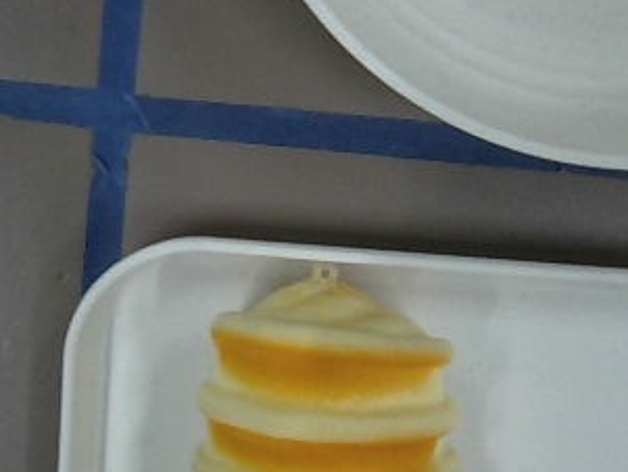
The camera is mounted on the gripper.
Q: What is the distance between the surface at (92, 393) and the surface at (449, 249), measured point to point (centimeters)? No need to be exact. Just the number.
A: 10
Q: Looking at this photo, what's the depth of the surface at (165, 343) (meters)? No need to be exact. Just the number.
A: 0.26
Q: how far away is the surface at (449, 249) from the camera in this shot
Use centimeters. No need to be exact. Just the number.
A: 26
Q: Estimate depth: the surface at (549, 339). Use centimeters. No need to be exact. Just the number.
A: 27
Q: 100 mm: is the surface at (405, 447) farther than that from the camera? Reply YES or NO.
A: YES.
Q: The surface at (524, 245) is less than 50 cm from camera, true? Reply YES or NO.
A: YES.
